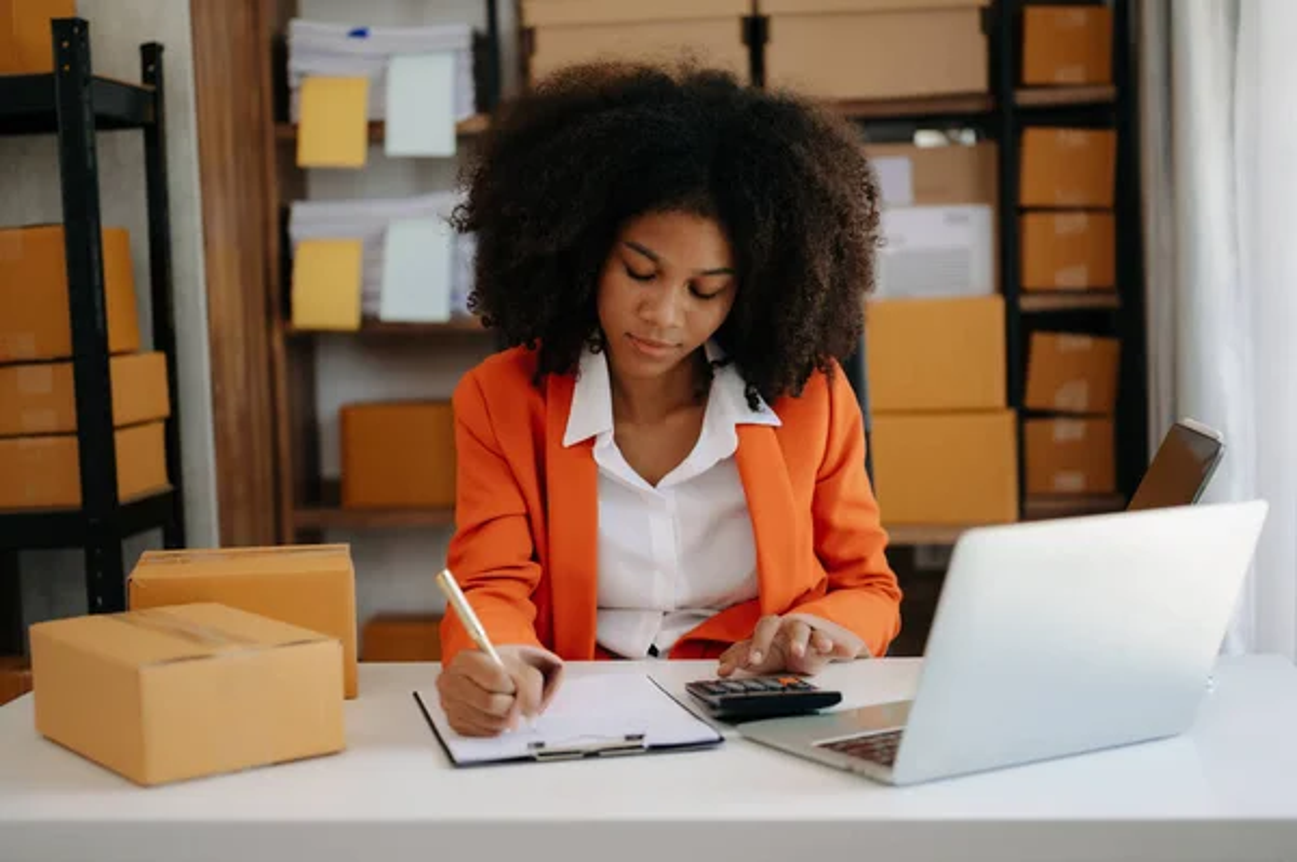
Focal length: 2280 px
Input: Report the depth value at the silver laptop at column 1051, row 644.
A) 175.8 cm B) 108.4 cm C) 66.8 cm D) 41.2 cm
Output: A)
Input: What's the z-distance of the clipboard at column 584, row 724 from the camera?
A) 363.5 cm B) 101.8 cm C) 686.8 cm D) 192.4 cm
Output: D)
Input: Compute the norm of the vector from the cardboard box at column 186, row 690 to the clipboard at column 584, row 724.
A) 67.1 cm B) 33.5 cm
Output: B)
